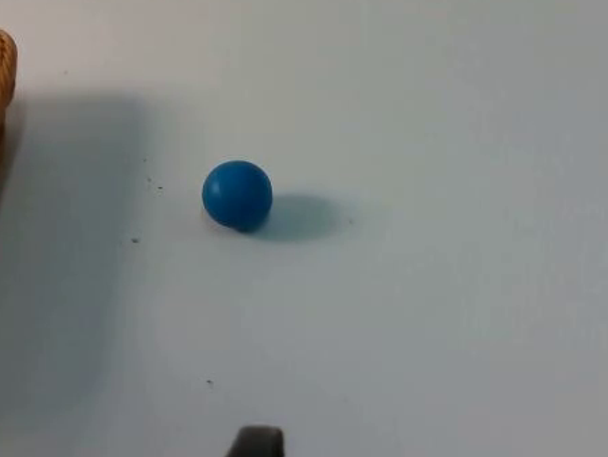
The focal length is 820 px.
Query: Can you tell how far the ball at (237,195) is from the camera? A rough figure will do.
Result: 0.49m
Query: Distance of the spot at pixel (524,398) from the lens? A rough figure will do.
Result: 0.43m
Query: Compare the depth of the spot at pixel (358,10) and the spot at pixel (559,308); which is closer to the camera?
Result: the spot at pixel (559,308)
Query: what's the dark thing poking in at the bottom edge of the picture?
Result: it looks like the blurry tip of the gripper.
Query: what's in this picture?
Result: a blue ball sits on a pale, lightly speckled surface, with part of a brown woven-looking object at the left edge and a dark gripper tip at the bottom.
